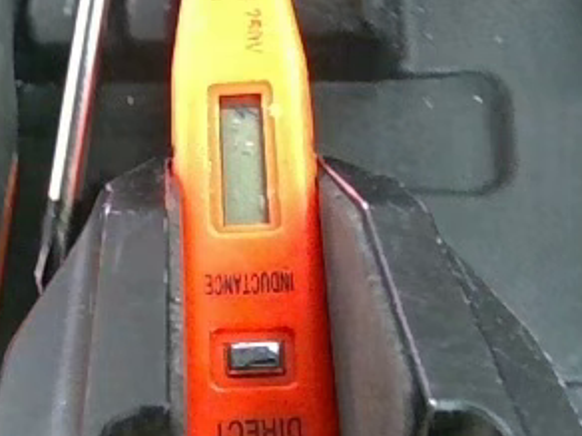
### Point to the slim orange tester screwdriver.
<258, 265>

